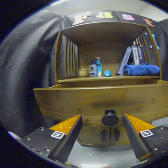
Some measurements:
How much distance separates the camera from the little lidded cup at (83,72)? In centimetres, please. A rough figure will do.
61

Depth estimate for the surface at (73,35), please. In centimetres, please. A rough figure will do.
46

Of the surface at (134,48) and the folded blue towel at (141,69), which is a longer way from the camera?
surface at (134,48)

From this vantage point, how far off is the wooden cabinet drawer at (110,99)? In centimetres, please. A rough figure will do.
16

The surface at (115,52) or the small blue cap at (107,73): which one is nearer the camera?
small blue cap at (107,73)

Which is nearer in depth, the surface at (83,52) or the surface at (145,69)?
surface at (145,69)

